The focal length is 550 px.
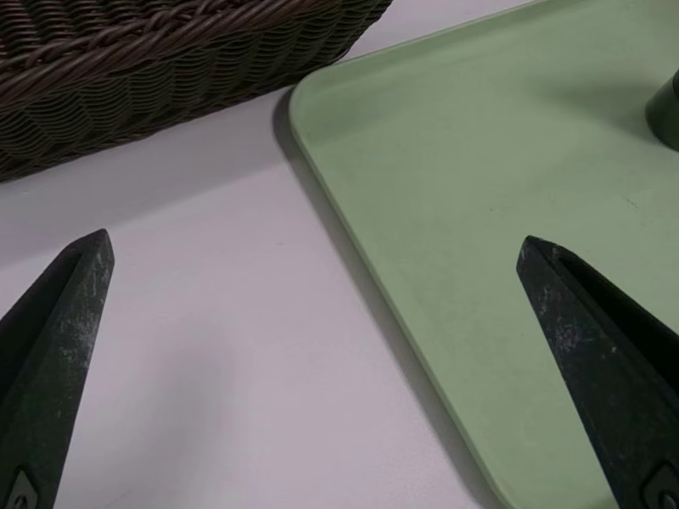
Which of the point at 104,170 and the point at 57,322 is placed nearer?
the point at 57,322

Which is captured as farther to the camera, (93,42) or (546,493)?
(546,493)

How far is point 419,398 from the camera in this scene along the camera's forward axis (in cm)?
26.2

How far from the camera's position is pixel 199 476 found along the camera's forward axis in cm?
23.1

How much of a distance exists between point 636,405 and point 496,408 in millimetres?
185

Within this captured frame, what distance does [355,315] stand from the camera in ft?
0.91

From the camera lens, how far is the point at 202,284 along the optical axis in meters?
0.27

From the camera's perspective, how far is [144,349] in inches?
9.91

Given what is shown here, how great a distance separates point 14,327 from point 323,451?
185 mm

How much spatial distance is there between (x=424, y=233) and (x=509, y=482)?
0.13 metres

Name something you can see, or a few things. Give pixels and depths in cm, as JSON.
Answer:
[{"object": "dark basket", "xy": [69, 61], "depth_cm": 19.9}]

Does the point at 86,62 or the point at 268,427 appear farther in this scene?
the point at 268,427

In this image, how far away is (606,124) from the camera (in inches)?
13.87

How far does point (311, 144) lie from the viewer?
0.32m

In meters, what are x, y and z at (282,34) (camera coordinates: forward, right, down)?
(0.266, -0.029, -0.107)

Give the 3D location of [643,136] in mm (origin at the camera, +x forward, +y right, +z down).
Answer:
(352, 180, -71)

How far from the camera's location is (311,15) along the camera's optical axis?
252 millimetres

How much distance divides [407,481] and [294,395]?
0.06m
